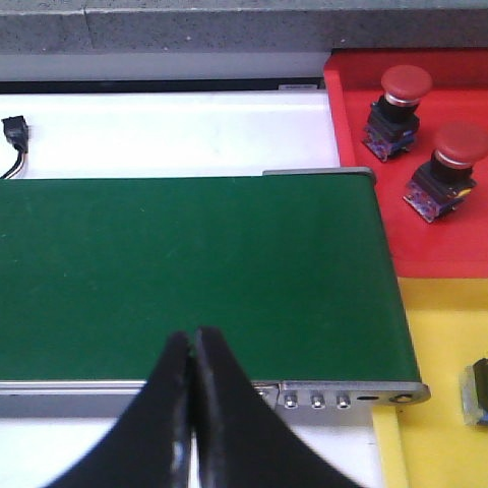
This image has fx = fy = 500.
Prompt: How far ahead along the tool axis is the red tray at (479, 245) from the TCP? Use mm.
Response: 265

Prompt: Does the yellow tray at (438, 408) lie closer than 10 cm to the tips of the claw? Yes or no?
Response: No

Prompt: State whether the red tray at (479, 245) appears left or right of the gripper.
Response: right

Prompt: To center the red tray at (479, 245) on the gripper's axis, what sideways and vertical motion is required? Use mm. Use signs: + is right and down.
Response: 218, 75

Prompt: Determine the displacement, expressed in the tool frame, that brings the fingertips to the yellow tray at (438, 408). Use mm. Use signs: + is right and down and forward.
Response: 154, 148, 166

